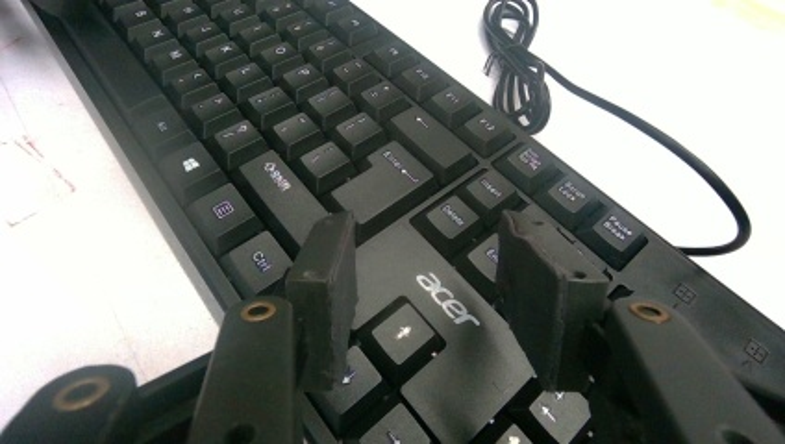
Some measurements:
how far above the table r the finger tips 3 centimeters
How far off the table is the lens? 13 centimeters
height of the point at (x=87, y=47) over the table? 2 centimeters
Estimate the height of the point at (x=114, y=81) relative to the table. 2 centimeters
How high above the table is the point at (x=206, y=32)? 2 centimeters
